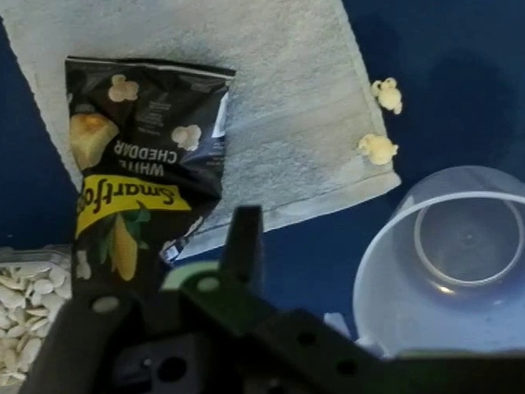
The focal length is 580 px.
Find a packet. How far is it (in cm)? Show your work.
Pixel: (148, 103)
Opposite edges: (78, 167), (220, 183)
Size in pixels = √((220 - 78)² + (183 - 167)²) = 143 px
True size ≈ 9.3 cm
Depth = focal length × true size / size in pixels = 580 × 9.3 / 143 = 37.7 cm
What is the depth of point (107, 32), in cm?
40.2
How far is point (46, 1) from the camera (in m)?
0.402
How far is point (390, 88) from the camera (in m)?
0.379
